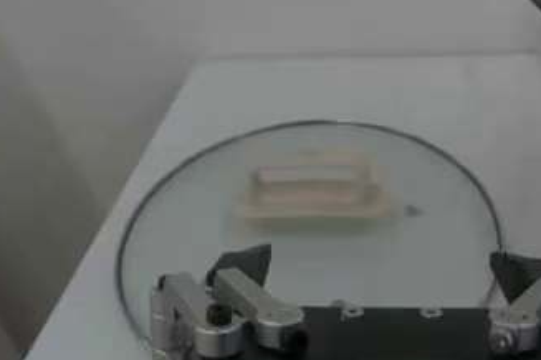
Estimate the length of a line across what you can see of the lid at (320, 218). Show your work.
Real size ≈ 28.0 cm
Opposite edges: (124, 235), (492, 205)
Apparent size = √((492 − 124)² + (235 − 205)²) = 369 px
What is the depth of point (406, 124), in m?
0.524
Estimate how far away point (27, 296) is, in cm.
86.8
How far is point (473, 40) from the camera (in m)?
0.639
